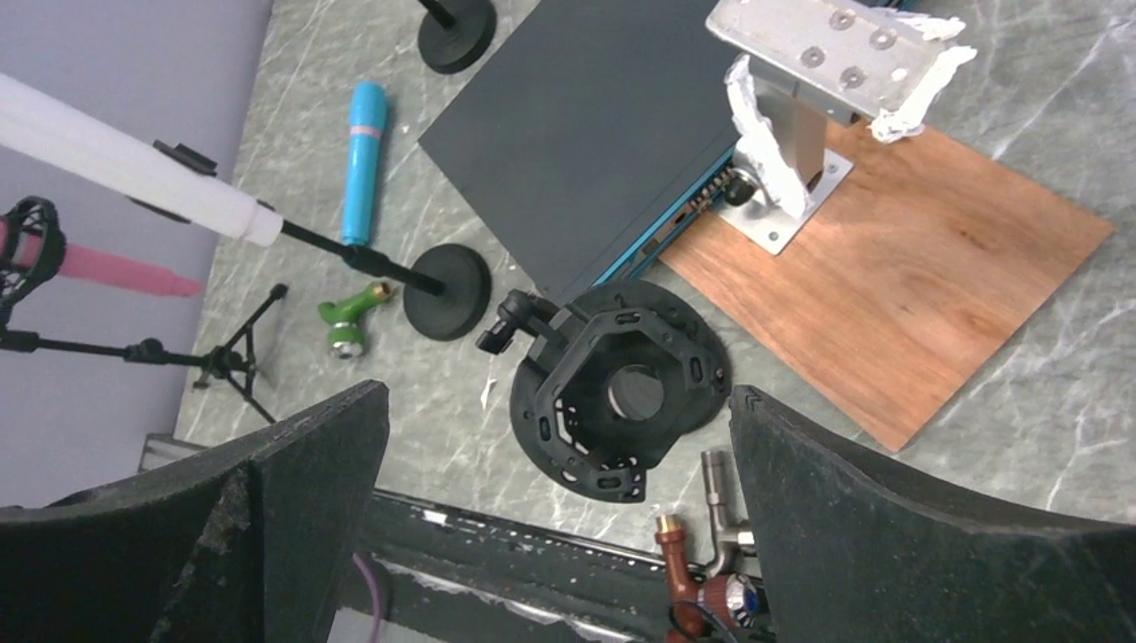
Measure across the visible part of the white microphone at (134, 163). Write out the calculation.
Physical size ≈ 3.1 cm
Opposite edges: (121, 192), (144, 143)
Size in the image = √((144 - 121)² + (192 - 143)²) = 54 px
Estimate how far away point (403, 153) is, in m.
0.724
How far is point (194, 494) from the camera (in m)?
0.076
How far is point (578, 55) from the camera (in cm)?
57.3
